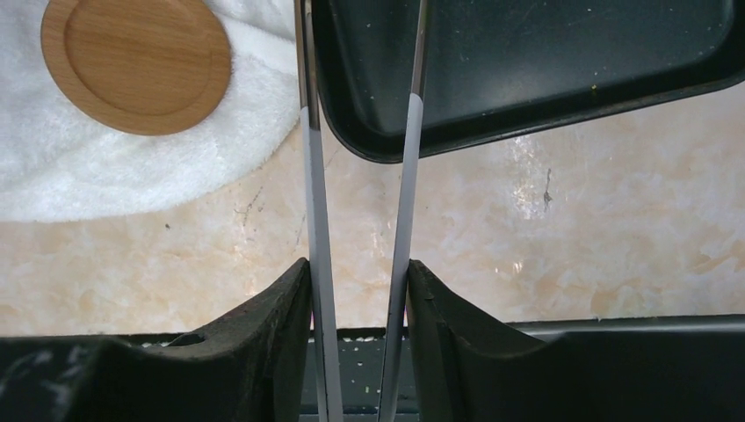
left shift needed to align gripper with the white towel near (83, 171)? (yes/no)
yes
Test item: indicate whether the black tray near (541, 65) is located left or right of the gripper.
right
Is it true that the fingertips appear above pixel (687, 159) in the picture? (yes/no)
no
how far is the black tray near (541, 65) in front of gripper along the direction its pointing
12.7 cm
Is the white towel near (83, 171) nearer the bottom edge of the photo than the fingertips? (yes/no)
no
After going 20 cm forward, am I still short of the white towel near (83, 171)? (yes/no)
no
